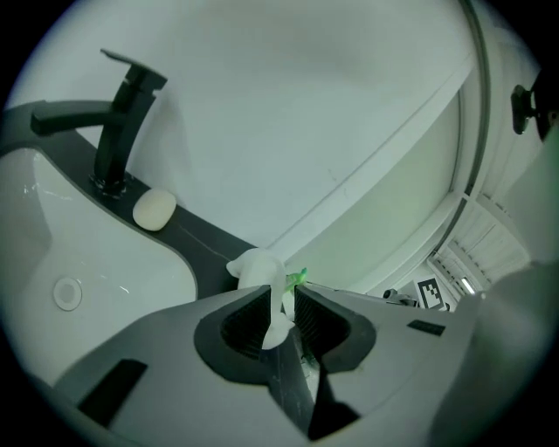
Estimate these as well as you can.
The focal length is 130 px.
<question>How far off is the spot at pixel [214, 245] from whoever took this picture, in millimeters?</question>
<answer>228 millimeters.</answer>
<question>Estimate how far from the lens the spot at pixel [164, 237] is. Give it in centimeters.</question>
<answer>Estimated at 16.0 centimeters.</answer>
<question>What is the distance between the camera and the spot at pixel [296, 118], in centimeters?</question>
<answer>Depth: 18.8 centimeters.</answer>
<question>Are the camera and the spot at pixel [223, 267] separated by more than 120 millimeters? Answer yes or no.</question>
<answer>yes</answer>
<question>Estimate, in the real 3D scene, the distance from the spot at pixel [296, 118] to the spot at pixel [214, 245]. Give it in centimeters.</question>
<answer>Estimated: 26.9 centimeters.</answer>
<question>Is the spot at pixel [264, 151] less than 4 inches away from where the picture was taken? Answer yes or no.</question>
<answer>no</answer>
